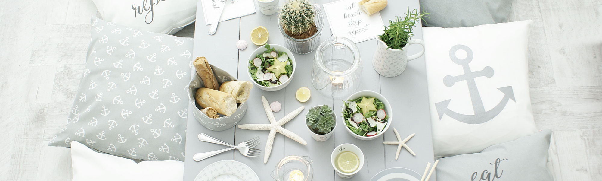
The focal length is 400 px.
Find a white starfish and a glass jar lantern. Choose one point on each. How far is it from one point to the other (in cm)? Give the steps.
White starfish: at (274, 127), depth ≈ 116.9 cm
Glass jar lantern: at (336, 68), depth ≈ 119.9 cm
Difference in the image plane ≈ 25.1 cm
Depth difference = 119.9 - 116.9 = 3.0 cm
Straight-line distance = √(difference in the image plane² + depth difference²) = √(25.1² + 3.0²) = 25.3 cm
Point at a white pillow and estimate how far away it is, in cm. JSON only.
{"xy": [482, 90], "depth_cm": 125.6}
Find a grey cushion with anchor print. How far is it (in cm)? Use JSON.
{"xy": [131, 94], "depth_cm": 130.2}
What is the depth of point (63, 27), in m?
1.757
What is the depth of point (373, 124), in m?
1.117
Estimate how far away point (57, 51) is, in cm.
171.9
